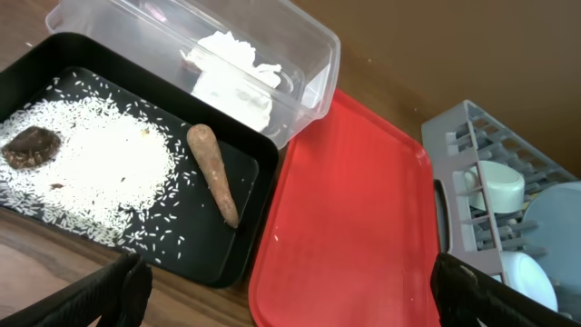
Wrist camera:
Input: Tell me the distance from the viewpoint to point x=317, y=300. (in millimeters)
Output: Roughly 352mm from the viewpoint.
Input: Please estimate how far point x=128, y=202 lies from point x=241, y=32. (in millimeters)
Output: Best guess: 314mm.
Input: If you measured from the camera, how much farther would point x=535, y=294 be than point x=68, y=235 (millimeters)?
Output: Roughly 159mm.
